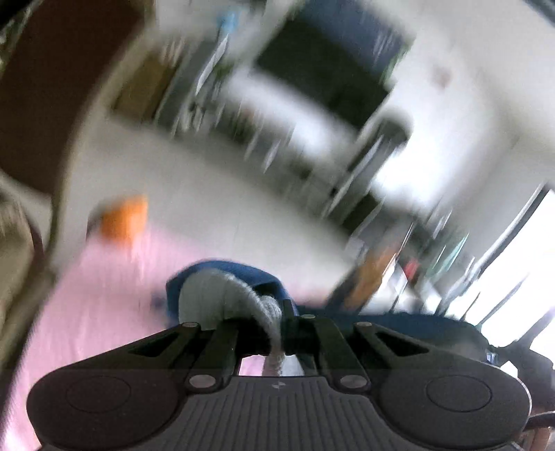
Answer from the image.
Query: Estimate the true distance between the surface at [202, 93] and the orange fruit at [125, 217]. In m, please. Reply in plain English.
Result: Measured point to point, the surface at [202, 93] and the orange fruit at [125, 217] are 1.90 metres apart.
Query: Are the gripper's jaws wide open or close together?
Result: The jaws are close together, with only a narrow gap between them.
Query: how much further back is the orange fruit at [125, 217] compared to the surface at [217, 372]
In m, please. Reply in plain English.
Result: Compared with the surface at [217, 372], the orange fruit at [125, 217] is farther from the lens by 0.38 metres.
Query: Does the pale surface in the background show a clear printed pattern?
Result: No, it is too blurred to show any clear printed pattern, only soft pale streaks and patches.
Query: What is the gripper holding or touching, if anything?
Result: It seems to be touching or holding something soft-looking in white and dark blue between its jaws, though exactly what it is isn't clear.
